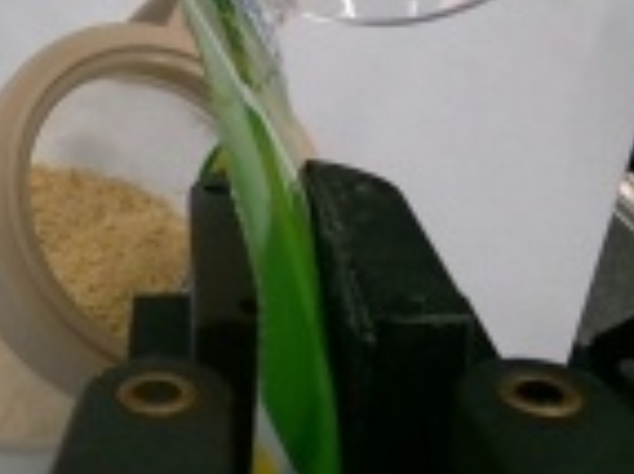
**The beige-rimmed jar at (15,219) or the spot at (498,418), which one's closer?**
the spot at (498,418)

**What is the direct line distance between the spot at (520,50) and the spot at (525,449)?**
about 36.6 centimeters

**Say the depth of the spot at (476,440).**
about 7.2 centimeters

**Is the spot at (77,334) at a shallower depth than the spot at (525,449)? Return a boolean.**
false

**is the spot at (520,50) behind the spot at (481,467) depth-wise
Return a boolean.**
true

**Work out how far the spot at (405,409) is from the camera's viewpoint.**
about 8.2 centimeters

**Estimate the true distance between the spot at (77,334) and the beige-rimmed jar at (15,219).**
about 2.4 centimeters

